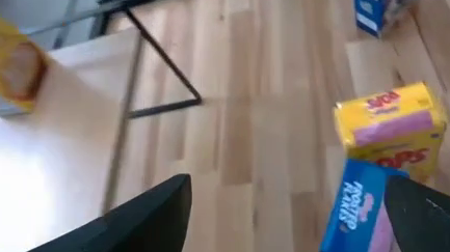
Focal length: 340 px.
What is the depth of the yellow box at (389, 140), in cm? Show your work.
True span ≈ 7.1 cm
Edges: (347, 151), (446, 126)
Span in the image = √((446 - 347)² + (151 - 126)²) = 102 px
Distance from the camera = focal length × true span / span in the image = 340 × 7.1 / 102 = 23.7 cm
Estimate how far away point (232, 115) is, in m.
0.445
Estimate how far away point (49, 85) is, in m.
0.346
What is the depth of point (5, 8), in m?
2.713
